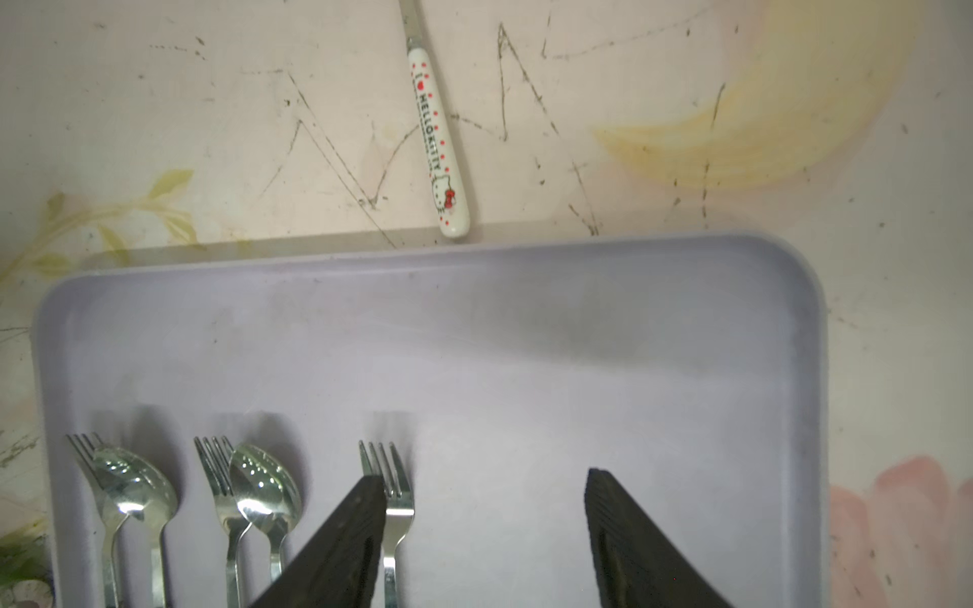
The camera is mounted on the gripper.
The lateral offset of the fork near <400, 511> from the gripper fingertips is 4.3 cm to the left.
Judging by the wrist camera, the tool tip reaches alignment with the fork near <400, 511> by moving down.
In the gripper's forward direction, the gap from the tips to the fork near <400, 511> measures 4.8 cm.
